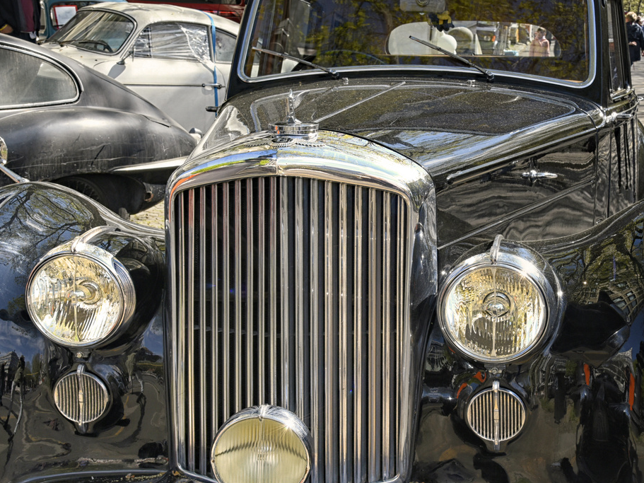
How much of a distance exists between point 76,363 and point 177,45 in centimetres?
776

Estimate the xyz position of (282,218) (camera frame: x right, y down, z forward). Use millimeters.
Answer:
(-91, -52, 2348)

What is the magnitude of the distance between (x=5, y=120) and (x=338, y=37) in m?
2.63

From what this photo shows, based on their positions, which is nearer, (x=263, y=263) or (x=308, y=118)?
(x=263, y=263)

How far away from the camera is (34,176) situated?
5.98 metres

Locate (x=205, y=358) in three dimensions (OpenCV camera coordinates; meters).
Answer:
(-0.28, 0.29, 2.46)

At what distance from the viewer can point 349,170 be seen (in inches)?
91.4

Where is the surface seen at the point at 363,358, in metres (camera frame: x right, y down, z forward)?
(0.10, 0.28, 2.40)

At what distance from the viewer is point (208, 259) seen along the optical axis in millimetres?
2430

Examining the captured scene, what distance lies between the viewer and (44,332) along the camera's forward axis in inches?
98.5

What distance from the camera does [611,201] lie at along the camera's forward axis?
4.31 metres

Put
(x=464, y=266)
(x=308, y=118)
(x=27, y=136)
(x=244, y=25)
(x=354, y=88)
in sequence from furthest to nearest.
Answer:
(x=27, y=136), (x=244, y=25), (x=354, y=88), (x=308, y=118), (x=464, y=266)

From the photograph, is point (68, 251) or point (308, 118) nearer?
point (68, 251)

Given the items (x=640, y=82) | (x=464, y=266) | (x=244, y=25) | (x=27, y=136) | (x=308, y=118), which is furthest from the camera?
(x=640, y=82)

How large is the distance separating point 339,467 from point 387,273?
1.61 ft

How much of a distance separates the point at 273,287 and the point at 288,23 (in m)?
2.16

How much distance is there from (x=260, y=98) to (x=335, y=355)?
5.35 ft

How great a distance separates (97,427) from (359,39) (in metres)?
2.15

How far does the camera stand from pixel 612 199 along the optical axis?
14.2 feet

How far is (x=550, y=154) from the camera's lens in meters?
3.39

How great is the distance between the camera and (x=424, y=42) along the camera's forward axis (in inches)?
158

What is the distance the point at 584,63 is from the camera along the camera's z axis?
13.2 feet
